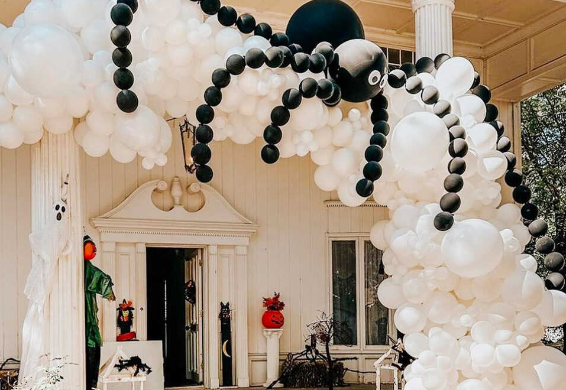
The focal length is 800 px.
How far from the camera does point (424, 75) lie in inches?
291

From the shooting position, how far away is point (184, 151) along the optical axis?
993 cm

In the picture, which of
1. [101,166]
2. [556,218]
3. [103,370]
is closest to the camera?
[103,370]

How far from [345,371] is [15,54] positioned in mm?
7214

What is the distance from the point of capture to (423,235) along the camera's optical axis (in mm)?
6977

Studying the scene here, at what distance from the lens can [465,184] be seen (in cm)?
717

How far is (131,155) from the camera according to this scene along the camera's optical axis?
6.57 m

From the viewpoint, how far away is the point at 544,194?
16.3m

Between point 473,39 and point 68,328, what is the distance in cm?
803

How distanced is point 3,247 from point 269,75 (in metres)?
4.69

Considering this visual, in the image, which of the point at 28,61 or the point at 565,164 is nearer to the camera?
the point at 28,61

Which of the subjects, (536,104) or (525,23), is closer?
(525,23)

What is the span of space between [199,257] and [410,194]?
4609 millimetres

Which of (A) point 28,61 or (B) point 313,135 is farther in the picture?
(B) point 313,135

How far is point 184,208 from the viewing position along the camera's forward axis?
10.9 meters

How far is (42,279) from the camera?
6.59 metres

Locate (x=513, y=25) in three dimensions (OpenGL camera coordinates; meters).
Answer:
(3.31, 2.43, -11.61)

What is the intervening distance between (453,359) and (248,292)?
15.6 ft

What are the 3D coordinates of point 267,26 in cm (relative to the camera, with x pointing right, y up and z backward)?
(-13, 143, -679)

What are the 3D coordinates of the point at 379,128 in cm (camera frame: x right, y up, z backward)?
(86, 59, -716)

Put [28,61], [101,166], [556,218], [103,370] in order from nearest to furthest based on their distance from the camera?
[28,61] < [103,370] < [101,166] < [556,218]

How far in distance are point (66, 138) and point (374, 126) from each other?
2.72m

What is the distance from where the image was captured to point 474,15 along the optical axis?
11.2 metres
